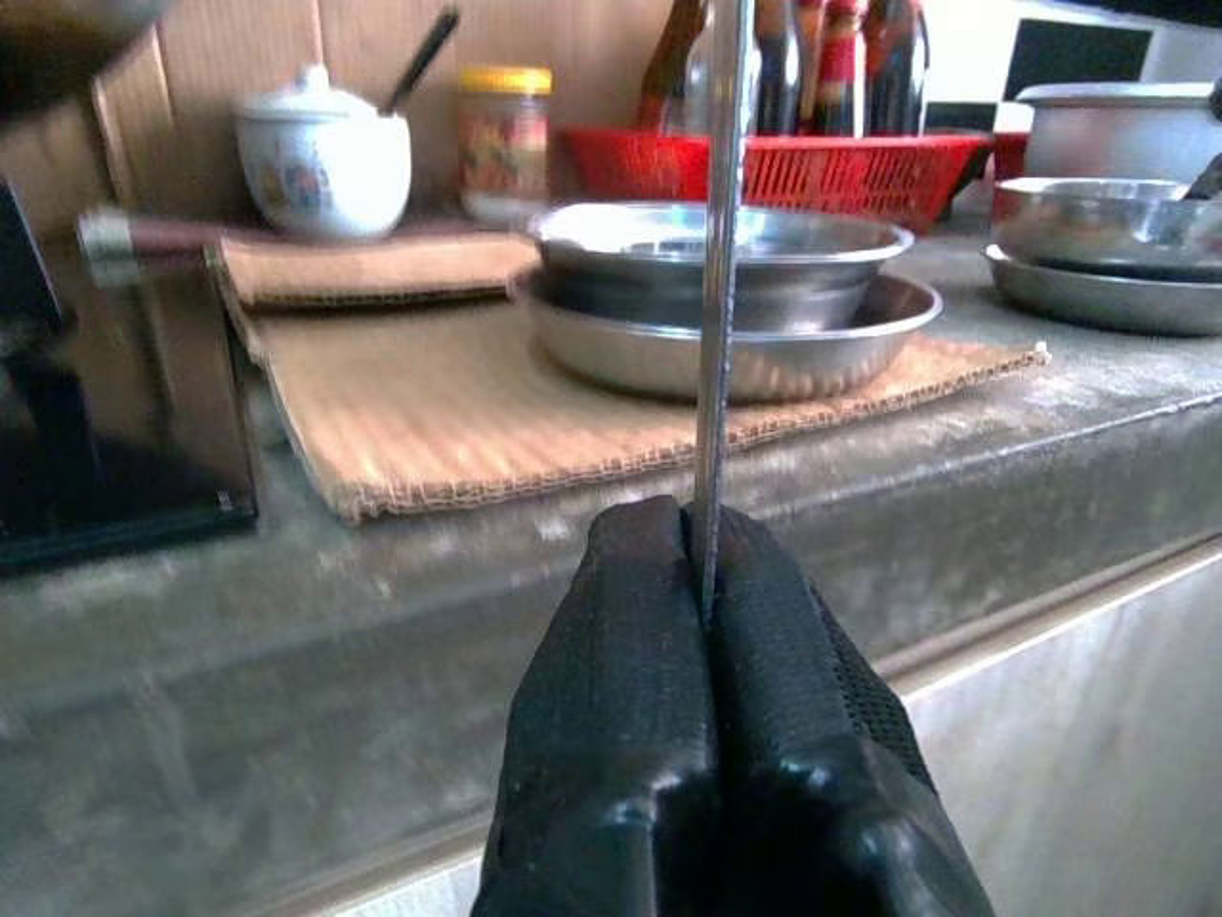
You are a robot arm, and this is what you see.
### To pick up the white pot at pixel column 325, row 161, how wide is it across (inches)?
Measured across, the white pot at pixel column 325, row 161 comes to 4.5in.

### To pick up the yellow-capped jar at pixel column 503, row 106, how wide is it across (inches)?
Measured across, the yellow-capped jar at pixel column 503, row 106 comes to 2.7in.

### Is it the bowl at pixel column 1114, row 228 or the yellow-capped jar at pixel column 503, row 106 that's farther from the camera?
From the camera's viewpoint, the farther of the bowl at pixel column 1114, row 228 and the yellow-capped jar at pixel column 503, row 106 is the yellow-capped jar.

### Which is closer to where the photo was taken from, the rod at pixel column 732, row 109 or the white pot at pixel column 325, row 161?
In this photo, of the rod at pixel column 732, row 109 and the white pot at pixel column 325, row 161, the one closer to the camera is the rod.

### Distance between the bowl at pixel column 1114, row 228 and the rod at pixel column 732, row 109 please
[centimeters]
Taking depth into account, the bowl at pixel column 1114, row 228 and the rod at pixel column 732, row 109 are 41.4cm apart.

